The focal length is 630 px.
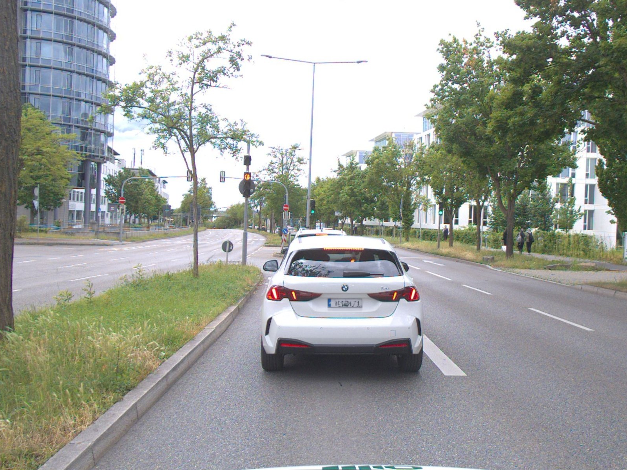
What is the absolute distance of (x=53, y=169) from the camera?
5077 centimetres

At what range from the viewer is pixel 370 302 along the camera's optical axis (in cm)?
649

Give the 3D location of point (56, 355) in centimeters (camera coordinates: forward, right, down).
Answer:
(615, -245, 110)

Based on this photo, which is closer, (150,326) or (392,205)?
(150,326)

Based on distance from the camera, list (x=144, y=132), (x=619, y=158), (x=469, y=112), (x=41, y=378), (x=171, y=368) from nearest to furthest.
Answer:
(x=41, y=378), (x=171, y=368), (x=144, y=132), (x=469, y=112), (x=619, y=158)

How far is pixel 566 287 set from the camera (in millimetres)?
18074

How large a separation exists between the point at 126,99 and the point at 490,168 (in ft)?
73.3

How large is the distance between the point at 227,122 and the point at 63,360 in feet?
33.8

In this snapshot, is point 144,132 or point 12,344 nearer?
point 12,344

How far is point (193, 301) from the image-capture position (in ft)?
36.2

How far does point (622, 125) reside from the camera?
17.6 meters

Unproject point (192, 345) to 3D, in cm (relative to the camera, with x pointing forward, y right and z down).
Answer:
(774, -146, 127)

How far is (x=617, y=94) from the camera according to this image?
2093 cm

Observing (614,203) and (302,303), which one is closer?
(302,303)

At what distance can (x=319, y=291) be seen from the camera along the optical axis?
6.46 metres

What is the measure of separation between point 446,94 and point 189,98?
62.9 ft

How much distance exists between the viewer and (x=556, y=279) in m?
20.7

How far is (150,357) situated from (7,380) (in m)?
1.56

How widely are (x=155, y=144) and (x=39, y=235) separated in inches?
1737

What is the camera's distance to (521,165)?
32.2 metres

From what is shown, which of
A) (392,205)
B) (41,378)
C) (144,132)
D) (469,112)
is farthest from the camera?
(392,205)

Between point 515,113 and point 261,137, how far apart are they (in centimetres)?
818

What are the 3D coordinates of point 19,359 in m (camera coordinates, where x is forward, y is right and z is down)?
(5.63, -2.56, 1.03)
